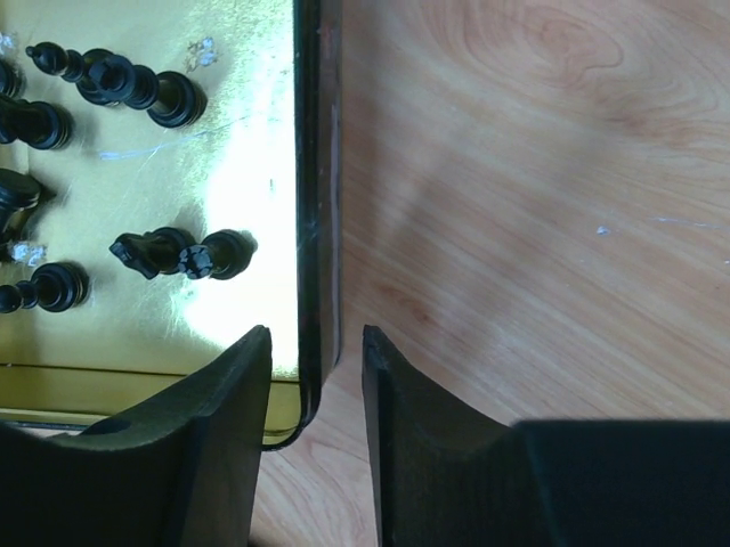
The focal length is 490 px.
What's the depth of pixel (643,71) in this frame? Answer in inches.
About 6.3 inches.
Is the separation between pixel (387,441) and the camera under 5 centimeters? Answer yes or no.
No
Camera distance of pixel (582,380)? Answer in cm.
That's 17.8 centimeters.
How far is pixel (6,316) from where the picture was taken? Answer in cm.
Its depth is about 18.8 centimeters.
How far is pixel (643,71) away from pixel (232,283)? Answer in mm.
Best guess: 155 millimeters.
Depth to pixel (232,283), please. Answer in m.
Depth: 0.180 meters.
